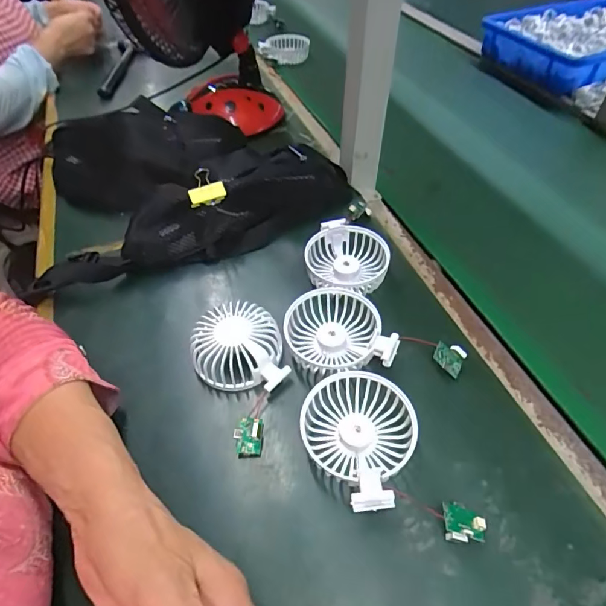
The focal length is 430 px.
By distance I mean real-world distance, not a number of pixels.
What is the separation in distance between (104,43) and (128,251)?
0.744 m

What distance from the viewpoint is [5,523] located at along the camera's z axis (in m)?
0.245

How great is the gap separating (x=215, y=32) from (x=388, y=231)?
0.388m

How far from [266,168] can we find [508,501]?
0.413 m

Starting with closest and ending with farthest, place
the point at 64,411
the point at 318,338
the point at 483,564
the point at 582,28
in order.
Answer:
the point at 64,411, the point at 483,564, the point at 318,338, the point at 582,28

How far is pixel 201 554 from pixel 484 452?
0.238 metres

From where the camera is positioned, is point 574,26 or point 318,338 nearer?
point 318,338

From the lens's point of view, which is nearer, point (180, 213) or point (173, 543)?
point (173, 543)

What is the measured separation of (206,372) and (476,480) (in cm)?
24.4

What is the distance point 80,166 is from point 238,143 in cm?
22.4

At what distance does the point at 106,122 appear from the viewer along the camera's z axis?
1.912ft

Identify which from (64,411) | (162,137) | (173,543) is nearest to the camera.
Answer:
(173,543)

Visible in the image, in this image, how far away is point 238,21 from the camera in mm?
591

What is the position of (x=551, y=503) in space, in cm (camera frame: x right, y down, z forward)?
(18.2, 14.7, 32.4)

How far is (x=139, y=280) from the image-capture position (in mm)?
481

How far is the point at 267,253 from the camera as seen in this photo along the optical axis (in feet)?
1.670

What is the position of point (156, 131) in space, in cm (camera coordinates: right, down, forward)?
(-20.0, -23.4, 57.4)

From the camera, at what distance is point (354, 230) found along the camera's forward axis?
483 mm

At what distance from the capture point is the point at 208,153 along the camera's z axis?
1.851ft

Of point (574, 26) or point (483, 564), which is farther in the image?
point (574, 26)

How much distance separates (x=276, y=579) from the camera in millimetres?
304

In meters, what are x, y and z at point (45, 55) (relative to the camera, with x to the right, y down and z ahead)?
(-0.490, -0.470, 0.790)

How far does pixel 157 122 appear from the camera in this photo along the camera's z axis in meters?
0.583
